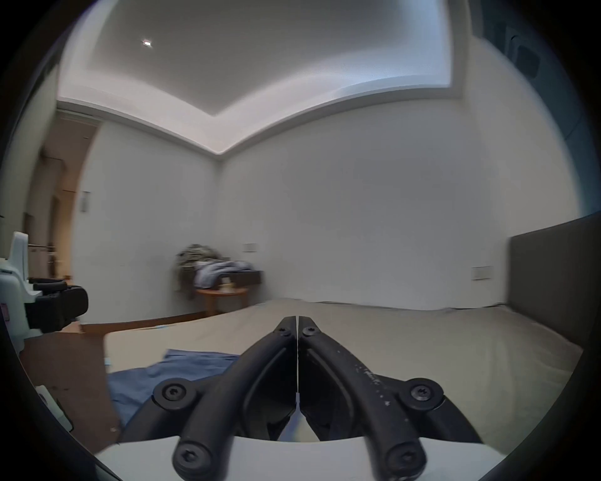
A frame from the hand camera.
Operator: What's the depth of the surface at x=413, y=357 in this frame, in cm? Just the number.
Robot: 50.8
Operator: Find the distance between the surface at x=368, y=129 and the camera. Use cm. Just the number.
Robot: 135.7
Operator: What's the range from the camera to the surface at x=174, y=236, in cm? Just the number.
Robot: 184.3
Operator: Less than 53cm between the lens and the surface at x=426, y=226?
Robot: No
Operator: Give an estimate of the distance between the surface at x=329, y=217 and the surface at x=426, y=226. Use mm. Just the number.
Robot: 798
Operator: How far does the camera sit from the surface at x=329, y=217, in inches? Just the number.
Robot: 59.4
